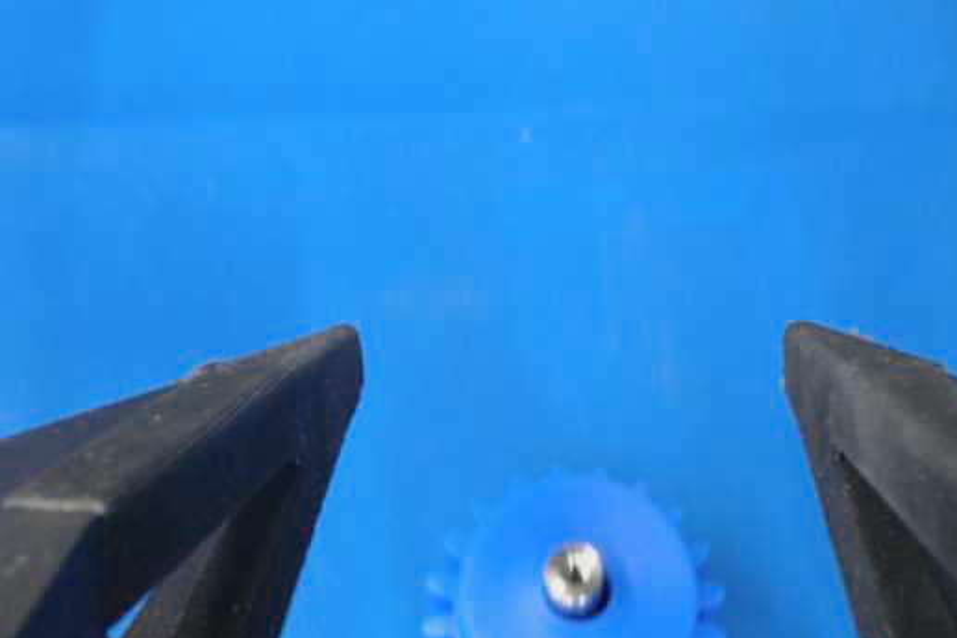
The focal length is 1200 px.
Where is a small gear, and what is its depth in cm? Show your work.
Position in the image: (578, 596)
Edge pixels: (427, 588), (718, 584)
Apparent span = sqrt((718 - 427)^2 + (588 - 584)^2) = 291 px
True span: about 6.2 cm
Depth = focal length * true span / apparent span = 1200 * 6.2 / 291 = 25.6 cm
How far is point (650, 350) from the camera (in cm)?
31.9
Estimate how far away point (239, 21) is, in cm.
37.2
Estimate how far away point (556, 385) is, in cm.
31.2
